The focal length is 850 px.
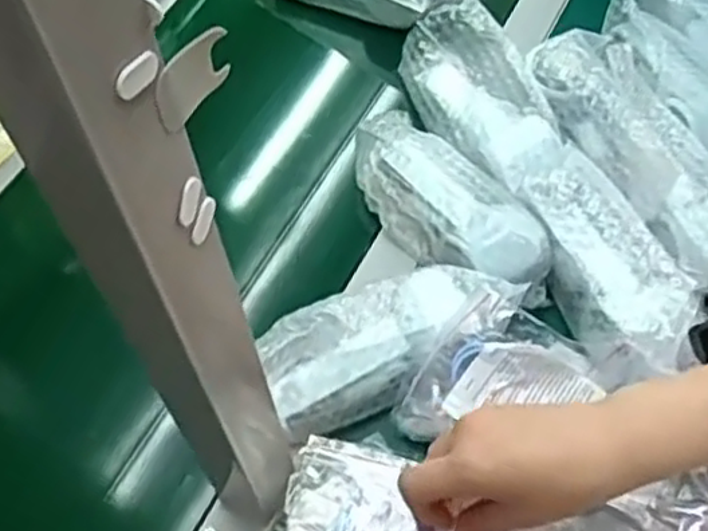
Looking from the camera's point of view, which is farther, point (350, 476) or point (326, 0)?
point (326, 0)

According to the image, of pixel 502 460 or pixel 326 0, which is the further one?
pixel 326 0

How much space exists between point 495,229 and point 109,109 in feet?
1.229

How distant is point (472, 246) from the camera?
1.916ft

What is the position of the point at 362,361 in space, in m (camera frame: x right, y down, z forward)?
(0.005, 0.060, 0.548)

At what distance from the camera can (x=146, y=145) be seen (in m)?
0.264

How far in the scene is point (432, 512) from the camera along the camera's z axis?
1.497 feet

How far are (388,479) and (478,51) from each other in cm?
34.8

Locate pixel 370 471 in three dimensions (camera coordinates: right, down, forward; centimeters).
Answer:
(1.0, 12.8, 54.2)

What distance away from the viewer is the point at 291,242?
2.185 ft

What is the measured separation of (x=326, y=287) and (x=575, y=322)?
7.48 inches

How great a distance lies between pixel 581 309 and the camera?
1.911 ft

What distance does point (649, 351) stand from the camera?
0.531 metres

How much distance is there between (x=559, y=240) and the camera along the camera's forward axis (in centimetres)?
58.2

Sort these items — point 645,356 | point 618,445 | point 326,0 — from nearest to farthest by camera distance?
1. point 618,445
2. point 645,356
3. point 326,0

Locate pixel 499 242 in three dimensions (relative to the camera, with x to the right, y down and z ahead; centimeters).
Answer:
(9.6, -1.6, 56.9)

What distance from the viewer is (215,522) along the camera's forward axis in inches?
21.84

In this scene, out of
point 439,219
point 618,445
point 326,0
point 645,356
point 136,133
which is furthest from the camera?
point 326,0

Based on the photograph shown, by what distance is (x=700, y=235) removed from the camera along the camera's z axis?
1.871ft

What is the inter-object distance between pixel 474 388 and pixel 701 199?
0.209 m

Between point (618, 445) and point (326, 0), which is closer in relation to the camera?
point (618, 445)

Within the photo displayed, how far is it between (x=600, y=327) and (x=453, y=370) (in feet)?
0.327

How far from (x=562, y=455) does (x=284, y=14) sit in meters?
0.570
